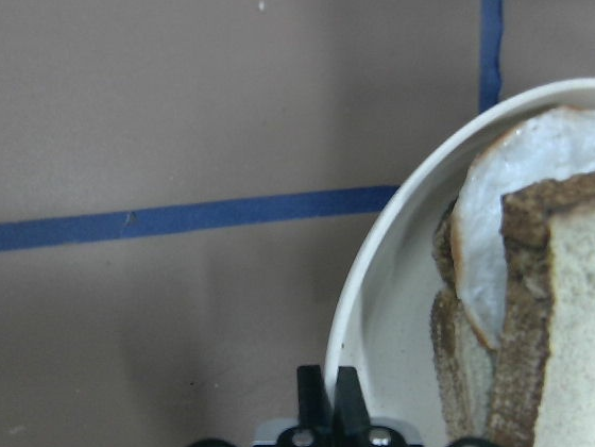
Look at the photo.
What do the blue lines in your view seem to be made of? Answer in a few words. Blue adhesive tape
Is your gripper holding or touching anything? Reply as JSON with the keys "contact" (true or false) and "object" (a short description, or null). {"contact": true, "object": "rim of a white bowl"}
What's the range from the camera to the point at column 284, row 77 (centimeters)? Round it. The depth is 19 centimetres.
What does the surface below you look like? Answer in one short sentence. It is a plain grey-brown surface with strips of blue tape on it.
